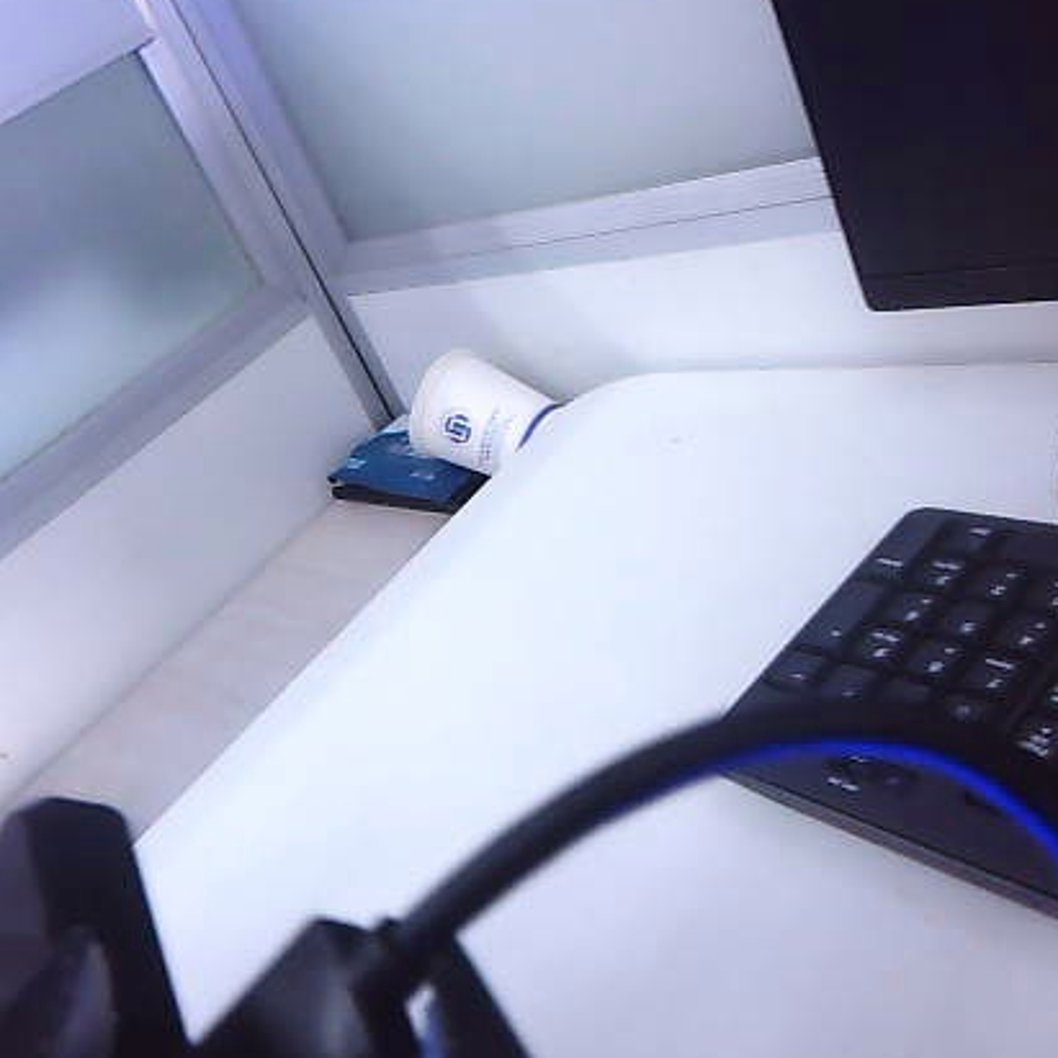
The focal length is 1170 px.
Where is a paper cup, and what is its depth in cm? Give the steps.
Pixel: (477, 418)
Edge pixels: (451, 462), (501, 372)
Span in the image = sqrt((501 - 451)**2 + (462 - 372)**2) = 103 px
True span ~ 6.5 cm
Depth = focal length * true span / span in the image = 1170 * 6.5 / 103 = 73.8 cm
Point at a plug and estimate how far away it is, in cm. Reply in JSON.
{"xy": [330, 1000], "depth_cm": 9.5}
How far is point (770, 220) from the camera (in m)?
0.574
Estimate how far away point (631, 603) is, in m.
0.507
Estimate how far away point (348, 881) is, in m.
0.444
